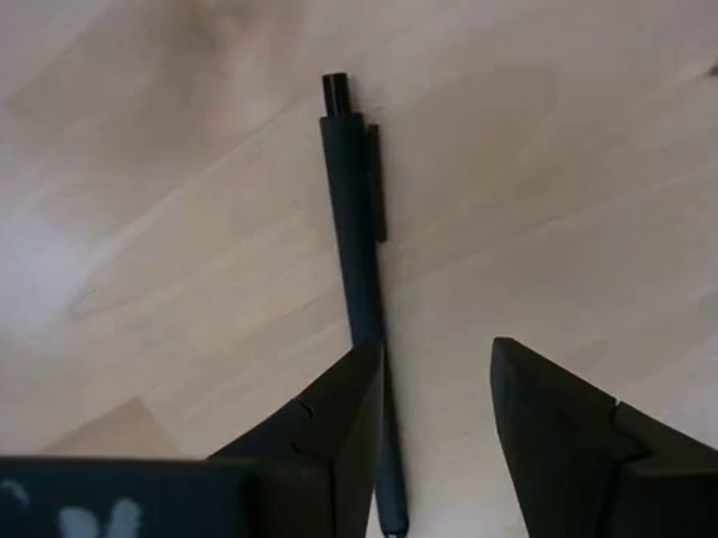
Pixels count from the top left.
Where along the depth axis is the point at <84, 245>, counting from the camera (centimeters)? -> 15.4 cm
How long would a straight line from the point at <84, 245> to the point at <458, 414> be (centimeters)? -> 12.7 cm
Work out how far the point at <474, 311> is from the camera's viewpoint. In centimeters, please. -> 13.5 cm
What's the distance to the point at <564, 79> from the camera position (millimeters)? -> 113 mm
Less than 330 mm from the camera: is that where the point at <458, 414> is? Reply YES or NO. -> YES
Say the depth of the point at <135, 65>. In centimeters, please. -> 13.3 cm
